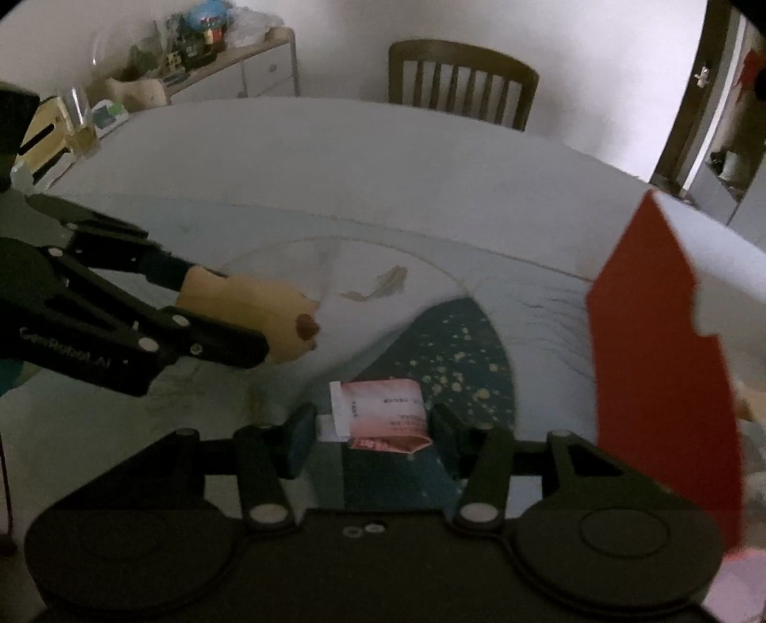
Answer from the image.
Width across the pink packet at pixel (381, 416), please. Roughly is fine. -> ~3 cm.
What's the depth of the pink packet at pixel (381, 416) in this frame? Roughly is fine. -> ~13 cm.
